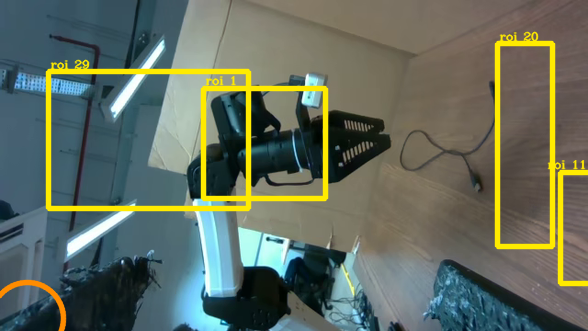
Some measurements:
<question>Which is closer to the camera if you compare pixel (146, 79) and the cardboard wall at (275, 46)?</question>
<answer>the cardboard wall at (275, 46)</answer>
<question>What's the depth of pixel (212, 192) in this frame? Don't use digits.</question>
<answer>four hundred thirteen millimetres</answer>
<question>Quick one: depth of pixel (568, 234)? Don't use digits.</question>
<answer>three hundred eighty-five millimetres</answer>
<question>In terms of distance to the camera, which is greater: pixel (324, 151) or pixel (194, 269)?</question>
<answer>pixel (194, 269)</answer>
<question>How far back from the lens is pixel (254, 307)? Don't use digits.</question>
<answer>four hundred seventy-one millimetres</answer>
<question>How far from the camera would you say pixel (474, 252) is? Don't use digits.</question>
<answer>five hundred twenty-seven millimetres</answer>
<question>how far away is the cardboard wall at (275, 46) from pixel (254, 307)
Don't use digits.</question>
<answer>eight hundred twenty-nine millimetres</answer>
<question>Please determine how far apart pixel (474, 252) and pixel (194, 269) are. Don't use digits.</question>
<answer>three thousand four hundred thirty-eight millimetres</answer>
